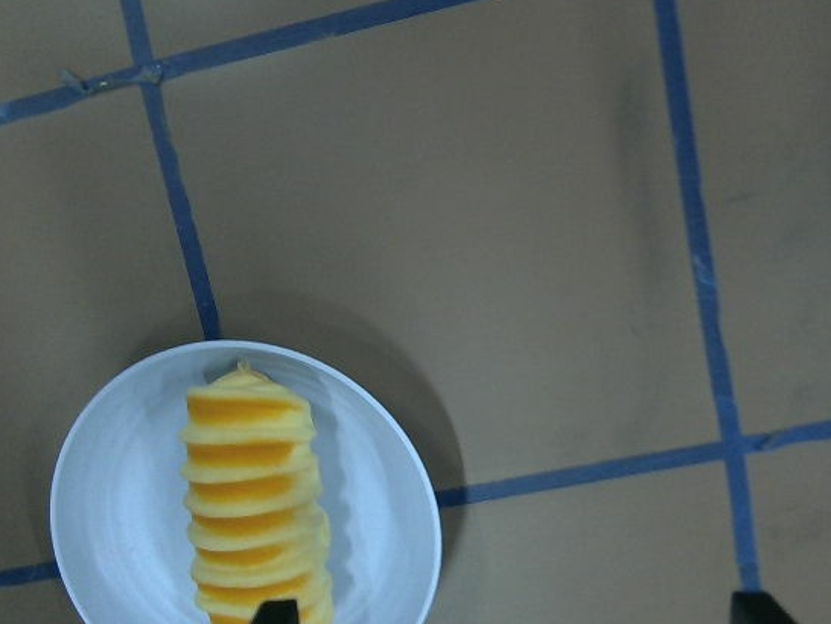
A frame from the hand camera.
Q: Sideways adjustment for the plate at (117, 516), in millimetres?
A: left: 194
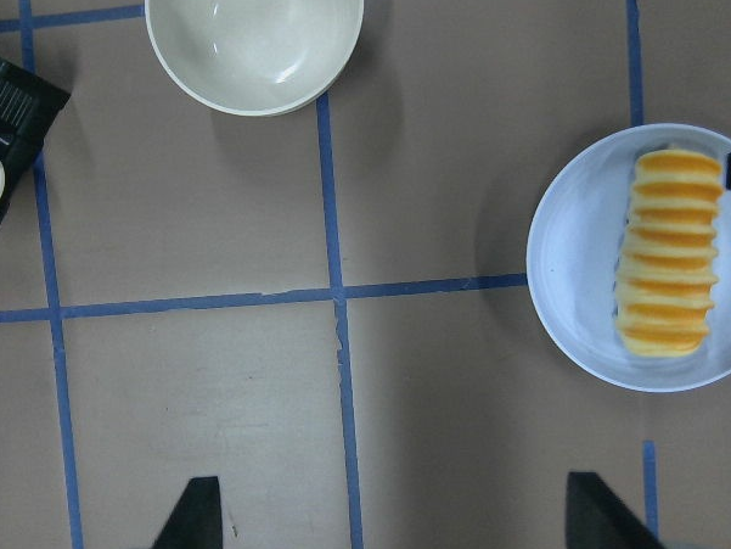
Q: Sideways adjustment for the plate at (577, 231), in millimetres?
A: right: 167
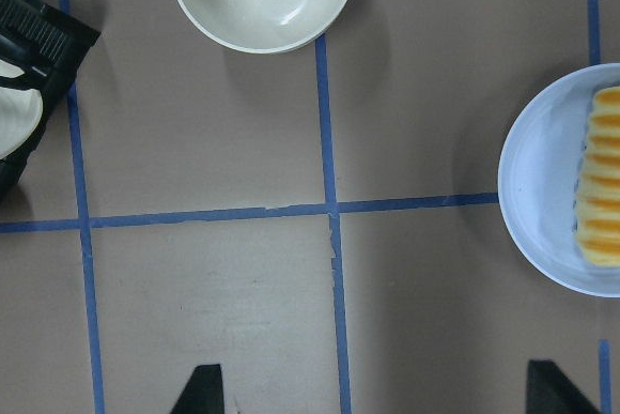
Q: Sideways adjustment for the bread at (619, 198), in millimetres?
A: right: 218
